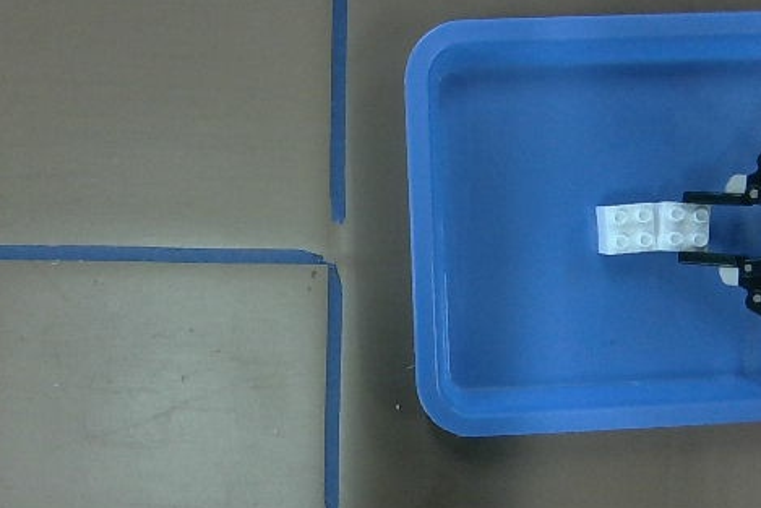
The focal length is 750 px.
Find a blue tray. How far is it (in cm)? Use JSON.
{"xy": [547, 119], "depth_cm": 50.8}
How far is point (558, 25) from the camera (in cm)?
47.2
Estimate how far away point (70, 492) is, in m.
0.514
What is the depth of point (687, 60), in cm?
50.7
